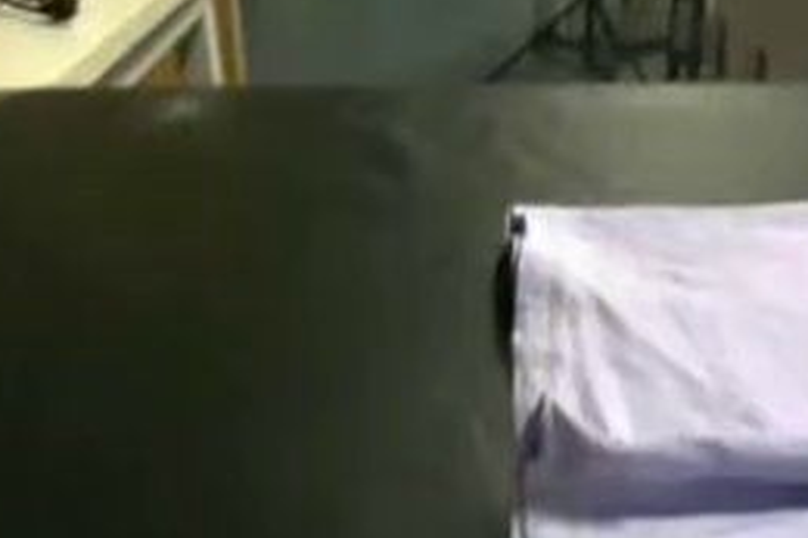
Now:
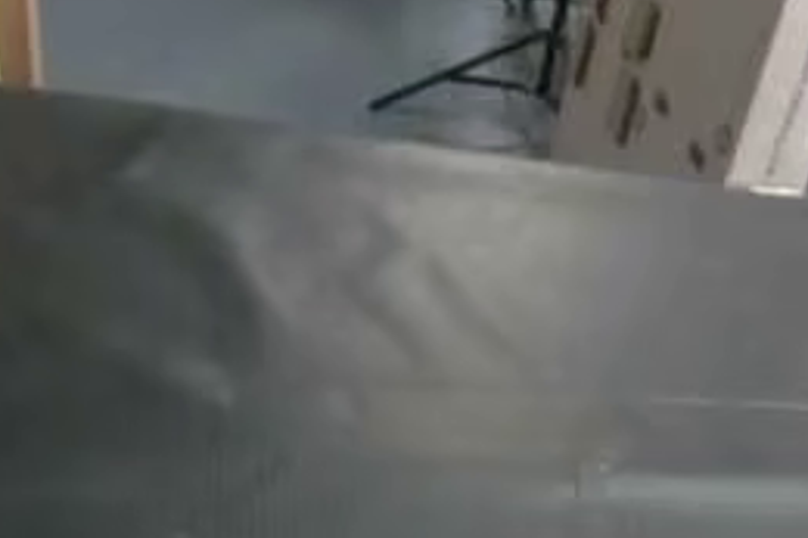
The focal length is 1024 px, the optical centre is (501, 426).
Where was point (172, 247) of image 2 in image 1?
[363, 140]
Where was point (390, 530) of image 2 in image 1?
[490, 230]
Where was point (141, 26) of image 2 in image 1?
hidden
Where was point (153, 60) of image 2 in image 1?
hidden
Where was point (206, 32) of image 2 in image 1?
hidden
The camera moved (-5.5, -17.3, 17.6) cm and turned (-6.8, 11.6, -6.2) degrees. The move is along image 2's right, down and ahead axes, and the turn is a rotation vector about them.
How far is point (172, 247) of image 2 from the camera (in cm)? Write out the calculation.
Same point in image 1: (363, 140)
Lens distortion: small
Corrected for the turn = (363, 140) rotated by (6.8, -11.6, 6.2) degrees = (174, -40)
Parallax in y = -40 − 247 = -287 px
Pixels from centre = -40 − 426 = -466 px
Depth = (focal length × move down − pixels from centre × move ahead) / parallax = (1024 × (-17.3) − (-466) × 17.6) / (-287) = (-17715.2 − (-8201.6)) / (-287) = -9513.6 / (-287) = 33.1 cm
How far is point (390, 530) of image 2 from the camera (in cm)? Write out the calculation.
Same point in image 1: (490, 230)
Lens distortion: small
Corrected for the turn = (490, 230) rotated by (6.8, -11.6, 6.2) degrees = (305, 83)
Parallax in y = 83 − 530 = -447 px
Pixels from centre = 83 − 426 = -343 px
Depth = (focal length × move down − pixels from centre × move ahead) / parallax = (1024 × (-17.3) − (-343) × 17.6) / (-447) = (-17715.2 − (-6036.8)) / (-447) = -11678.4 / (-447) = 26.1 cm
